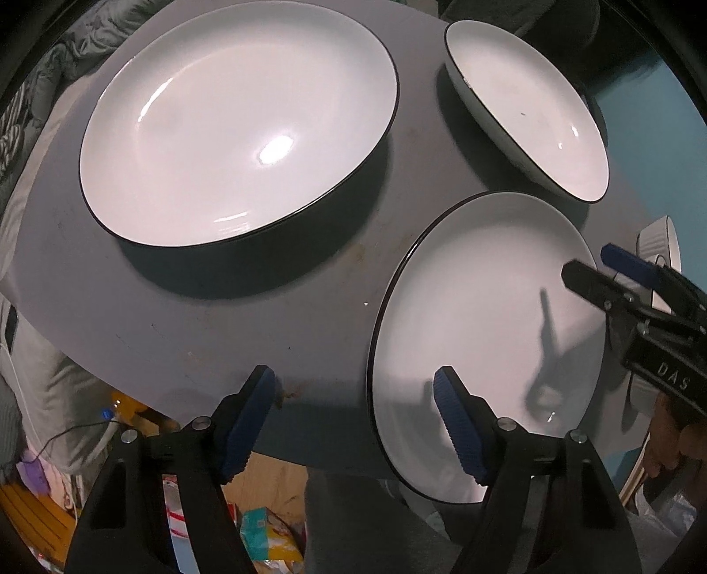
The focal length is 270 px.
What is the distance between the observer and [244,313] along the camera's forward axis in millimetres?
106

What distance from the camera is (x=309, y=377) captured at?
112 millimetres

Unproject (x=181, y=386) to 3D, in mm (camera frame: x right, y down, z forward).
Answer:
(-79, 41, 102)

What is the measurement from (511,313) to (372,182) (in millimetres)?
97

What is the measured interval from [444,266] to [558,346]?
0.10m

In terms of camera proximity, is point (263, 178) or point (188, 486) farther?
point (263, 178)

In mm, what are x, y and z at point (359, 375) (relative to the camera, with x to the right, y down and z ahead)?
(3, 34, 115)

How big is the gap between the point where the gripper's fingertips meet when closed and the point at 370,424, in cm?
3.0

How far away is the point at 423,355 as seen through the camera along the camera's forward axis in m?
0.12

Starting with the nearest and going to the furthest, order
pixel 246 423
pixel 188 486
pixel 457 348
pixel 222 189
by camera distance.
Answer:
pixel 188 486 → pixel 246 423 → pixel 222 189 → pixel 457 348

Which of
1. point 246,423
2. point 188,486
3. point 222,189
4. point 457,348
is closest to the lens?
point 188,486

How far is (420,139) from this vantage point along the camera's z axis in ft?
0.39

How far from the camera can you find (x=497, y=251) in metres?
0.12

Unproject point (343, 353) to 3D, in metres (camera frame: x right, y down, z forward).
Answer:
(-0.004, 0.024, 0.113)

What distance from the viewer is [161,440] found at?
6.1 cm

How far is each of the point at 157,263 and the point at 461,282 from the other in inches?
5.62

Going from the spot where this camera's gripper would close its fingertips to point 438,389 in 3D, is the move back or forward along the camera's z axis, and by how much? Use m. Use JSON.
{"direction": "back", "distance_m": 0.029}

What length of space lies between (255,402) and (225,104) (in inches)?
5.75

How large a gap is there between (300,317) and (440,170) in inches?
3.88

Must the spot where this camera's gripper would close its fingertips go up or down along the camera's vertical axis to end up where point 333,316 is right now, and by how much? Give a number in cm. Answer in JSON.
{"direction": "up", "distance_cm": 2.7}

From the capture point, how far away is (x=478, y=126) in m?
0.13

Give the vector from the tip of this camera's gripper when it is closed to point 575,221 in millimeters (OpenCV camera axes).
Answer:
(155, -87, 4)

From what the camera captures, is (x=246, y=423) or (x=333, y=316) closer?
(x=246, y=423)

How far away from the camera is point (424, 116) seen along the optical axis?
119 mm

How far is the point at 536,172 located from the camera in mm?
114

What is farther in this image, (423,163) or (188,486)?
(423,163)

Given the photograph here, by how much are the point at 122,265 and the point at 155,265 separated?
0.02 m
